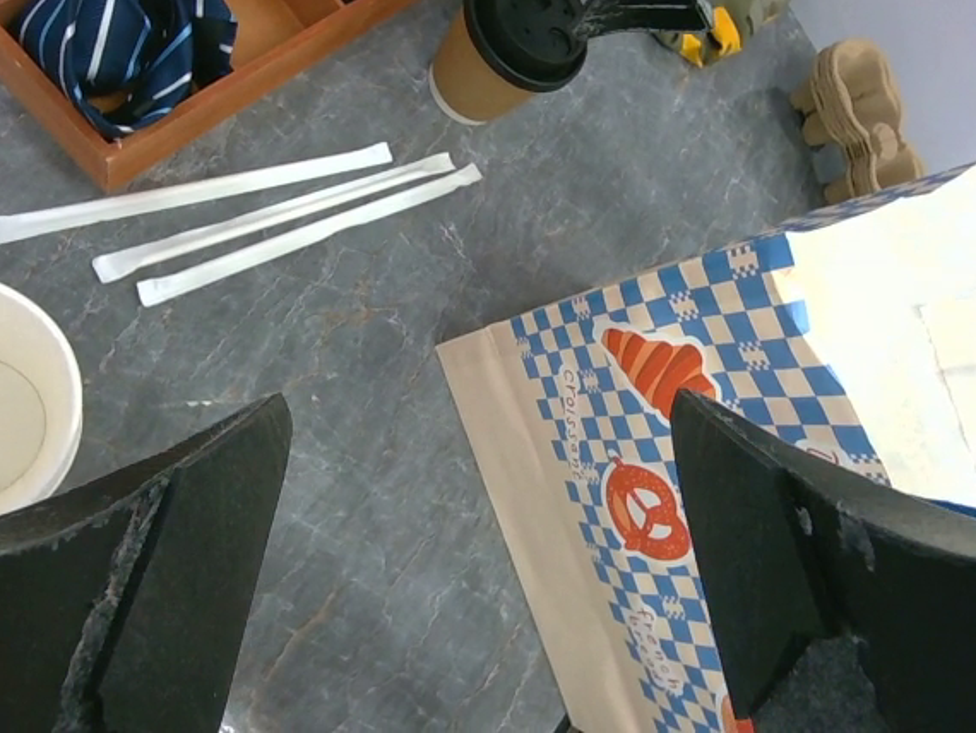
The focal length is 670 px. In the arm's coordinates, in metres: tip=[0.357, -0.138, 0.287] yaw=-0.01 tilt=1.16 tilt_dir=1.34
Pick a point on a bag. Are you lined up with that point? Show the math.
Bag: pixel (767, 322)
Spot straight below the gripper: (270, 452)
Gap right in the image ≈ 0.121 m
Gap up in the image ≈ 0.036 m
Image right, in the arm's axes = (cos(yaw), sin(yaw)) = (cos(-0.01), sin(-0.01)) = (1.000, -0.010)
Image up, in the arm's axes = (-sin(yaw), cos(yaw)) = (0.010, 1.000)
Move = gap right × image right + gap up × image up = 0.121 × (1.000, -0.010) + 0.036 × (0.010, 1.000) = (0.121, 0.035) m
Goal = tip + move = (0.357, -0.138) + (0.121, 0.035) = (0.478, -0.103) m
Distance to move = √(0.121² + 0.035²) = 0.126 m
Lined up (within 0.02 m)? 0.126 ≥ 0.02, so no
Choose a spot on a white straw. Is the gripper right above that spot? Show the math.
White straw: pixel (21, 226)
Spot straight below the gripper: (270, 452)
Gap right in the image ≈ -0.137 m
Gap up in the image ≈ 0.113 m
Image right, in the arm's axes = (cos(yaw), sin(yaw)) = (cos(-0.01), sin(-0.01)) = (1.000, -0.010)
Image up, in the arm's axes = (-sin(yaw), cos(yaw)) = (0.010, 1.000)
Move = gap right × image right + gap up × image up = -0.137 × (1.000, -0.010) + 0.113 × (0.010, 1.000) = (-0.136, 0.114) m
Goal = tip + move = (0.357, -0.138) + (-0.136, 0.114) = (0.221, -0.024) m
Distance to move = √((-0.136)² + 0.114²) = 0.177 m
Lined up (within 0.02 m)? 0.177 ≥ 0.02, so no
